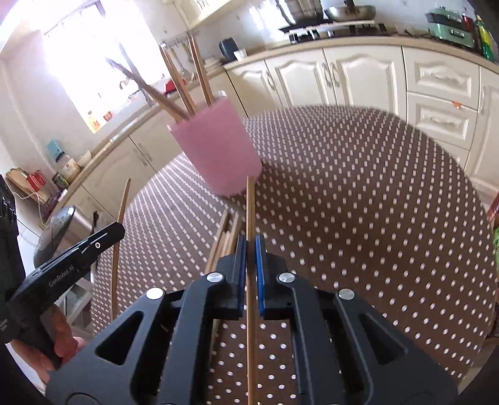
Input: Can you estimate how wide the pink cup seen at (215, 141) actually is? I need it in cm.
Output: roughly 7.6 centimetres
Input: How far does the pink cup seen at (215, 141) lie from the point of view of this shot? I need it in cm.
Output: roughly 19.7 centimetres
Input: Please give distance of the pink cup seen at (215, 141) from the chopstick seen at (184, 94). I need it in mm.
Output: roughly 101 millimetres
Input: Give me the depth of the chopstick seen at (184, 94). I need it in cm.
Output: roughly 22.9 centimetres
